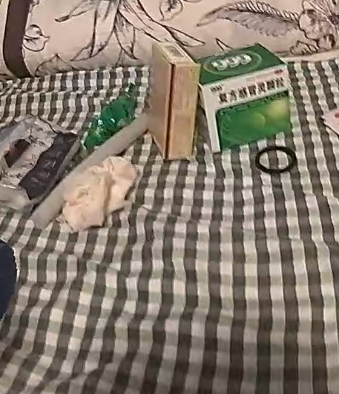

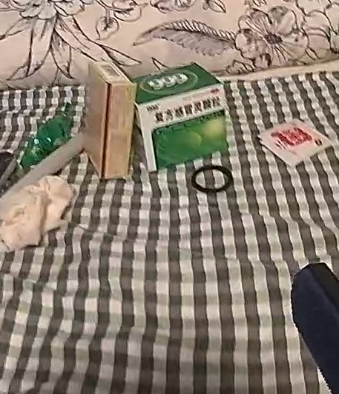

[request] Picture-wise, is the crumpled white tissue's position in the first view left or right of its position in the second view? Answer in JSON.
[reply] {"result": "right"}
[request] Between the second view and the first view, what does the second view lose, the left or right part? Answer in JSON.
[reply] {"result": "left"}
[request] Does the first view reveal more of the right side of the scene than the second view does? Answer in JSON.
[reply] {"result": "no"}
